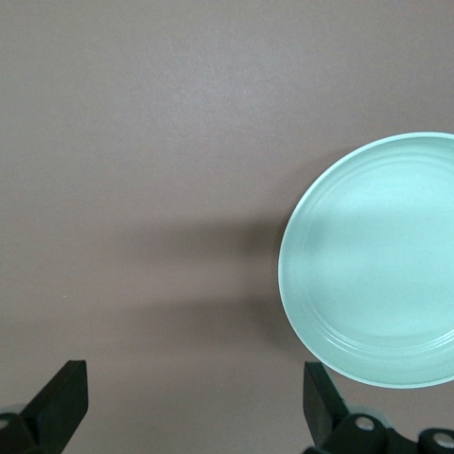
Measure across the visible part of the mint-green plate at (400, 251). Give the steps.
Actual size ≈ 19.5 cm
Opposite edges: (399, 135), (399, 387)
Size in the image = 387 − 135 = 252 px
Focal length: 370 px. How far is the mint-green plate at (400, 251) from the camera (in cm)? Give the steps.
Depth = focal length × actual size ÷ size in the image = 370 × 19.5 ÷ 252 = 28.6 cm
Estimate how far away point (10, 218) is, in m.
0.306
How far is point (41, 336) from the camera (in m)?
0.326
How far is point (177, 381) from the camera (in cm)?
32.7
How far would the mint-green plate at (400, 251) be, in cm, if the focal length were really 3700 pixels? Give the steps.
Depth = focal length × actual size ÷ size in the image = 3700 × 19.5 ÷ 252 = 286.3 cm
